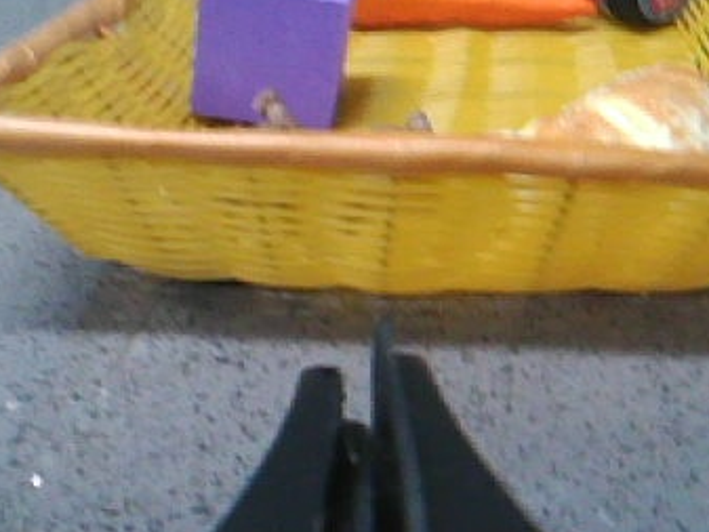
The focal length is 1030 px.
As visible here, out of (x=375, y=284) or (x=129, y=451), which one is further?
(x=375, y=284)

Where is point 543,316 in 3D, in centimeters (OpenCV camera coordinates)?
(5.6, 1.5, 31.2)

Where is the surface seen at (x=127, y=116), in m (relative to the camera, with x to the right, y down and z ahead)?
(-0.084, -0.055, 0.381)

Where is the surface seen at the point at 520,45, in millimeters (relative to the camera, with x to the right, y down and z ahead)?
(84, -111, 512)

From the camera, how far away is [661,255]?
11.31 inches

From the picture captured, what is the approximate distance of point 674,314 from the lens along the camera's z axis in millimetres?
311

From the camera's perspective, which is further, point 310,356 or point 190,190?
point 310,356

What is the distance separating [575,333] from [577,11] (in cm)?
26.3

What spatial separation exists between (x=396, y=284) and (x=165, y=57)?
0.189 metres

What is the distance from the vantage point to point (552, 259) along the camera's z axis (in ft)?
0.958

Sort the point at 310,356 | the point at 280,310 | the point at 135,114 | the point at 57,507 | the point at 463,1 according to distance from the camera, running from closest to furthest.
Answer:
the point at 57,507 → the point at 310,356 → the point at 280,310 → the point at 135,114 → the point at 463,1

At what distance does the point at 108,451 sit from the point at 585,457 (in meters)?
0.117

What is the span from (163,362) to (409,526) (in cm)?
22.2

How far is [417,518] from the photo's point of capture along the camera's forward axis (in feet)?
0.272

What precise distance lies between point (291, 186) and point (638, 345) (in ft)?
0.358

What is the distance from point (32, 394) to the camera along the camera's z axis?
286 mm

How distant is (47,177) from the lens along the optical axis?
0.920 ft

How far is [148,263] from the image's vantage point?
312 mm

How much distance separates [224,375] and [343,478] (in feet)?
0.663

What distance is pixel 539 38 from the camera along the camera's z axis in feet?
1.696

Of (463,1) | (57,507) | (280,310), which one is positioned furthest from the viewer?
(463,1)

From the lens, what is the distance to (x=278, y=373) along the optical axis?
11.42 inches

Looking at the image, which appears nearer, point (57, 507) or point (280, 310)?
point (57, 507)
